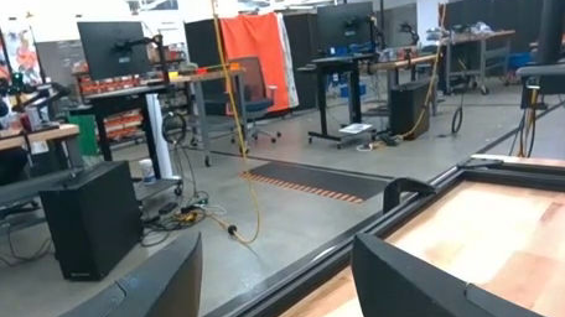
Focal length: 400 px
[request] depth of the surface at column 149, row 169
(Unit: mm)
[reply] Roughly 3424 mm.
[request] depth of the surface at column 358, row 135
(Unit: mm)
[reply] Roughly 4083 mm.
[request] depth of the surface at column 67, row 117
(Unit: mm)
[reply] Roughly 2811 mm.
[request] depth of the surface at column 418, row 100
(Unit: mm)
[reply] Roughly 3811 mm.
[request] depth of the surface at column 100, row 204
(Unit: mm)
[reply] Roughly 2256 mm.
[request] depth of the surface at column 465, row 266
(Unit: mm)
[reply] Roughly 456 mm.
